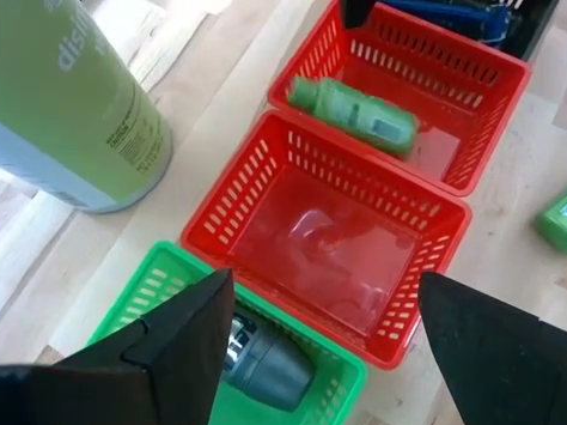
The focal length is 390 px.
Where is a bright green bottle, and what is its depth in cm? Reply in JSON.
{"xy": [354, 109], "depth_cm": 29.1}
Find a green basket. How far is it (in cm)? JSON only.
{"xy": [154, 279], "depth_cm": 25.2}
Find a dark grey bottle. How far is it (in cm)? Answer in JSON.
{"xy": [266, 364], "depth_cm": 23.5}
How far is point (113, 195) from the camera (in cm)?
29.1
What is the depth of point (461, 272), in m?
0.28
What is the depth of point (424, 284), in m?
0.10
